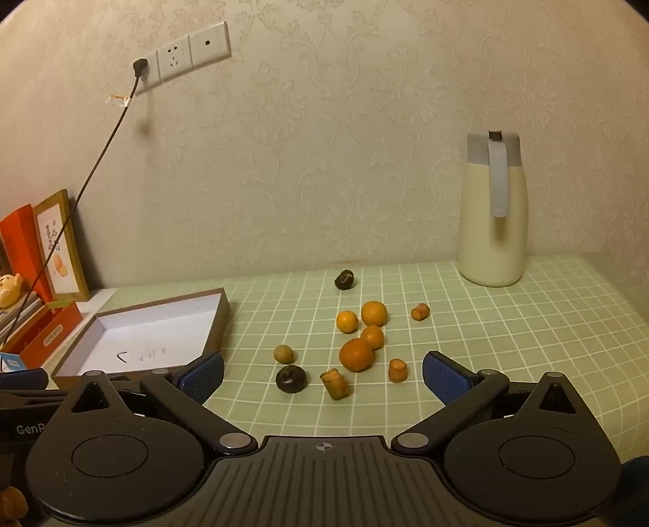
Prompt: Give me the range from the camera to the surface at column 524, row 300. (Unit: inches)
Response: 17.3

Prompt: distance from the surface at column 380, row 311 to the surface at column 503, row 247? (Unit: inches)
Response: 9.5

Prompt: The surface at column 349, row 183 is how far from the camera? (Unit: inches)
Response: 22.8

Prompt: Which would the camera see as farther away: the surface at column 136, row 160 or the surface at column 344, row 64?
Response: surface at column 136, row 160

